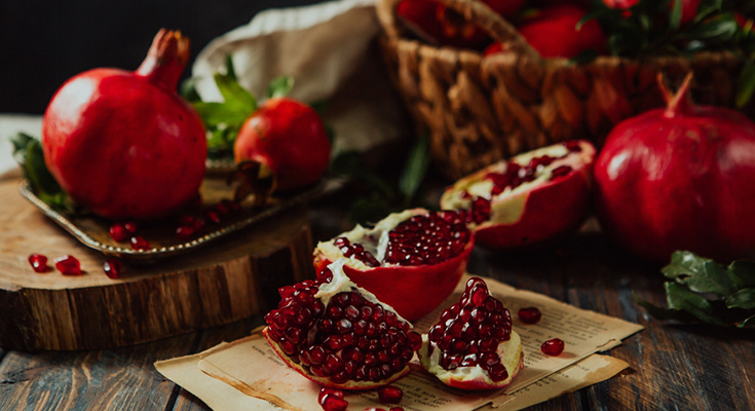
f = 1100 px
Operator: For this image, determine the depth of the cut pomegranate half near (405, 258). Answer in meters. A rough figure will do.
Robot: Somewhere near 0.54 meters.
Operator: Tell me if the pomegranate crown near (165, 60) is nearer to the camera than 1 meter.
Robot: Yep.
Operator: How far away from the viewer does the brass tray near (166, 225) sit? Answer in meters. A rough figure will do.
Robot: About 0.61 meters.
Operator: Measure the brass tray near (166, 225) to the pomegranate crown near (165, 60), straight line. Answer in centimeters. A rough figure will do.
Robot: roughly 9 centimeters
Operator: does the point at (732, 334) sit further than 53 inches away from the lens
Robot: Nope.
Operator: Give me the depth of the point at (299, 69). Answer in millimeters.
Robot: About 777 millimeters from the camera.
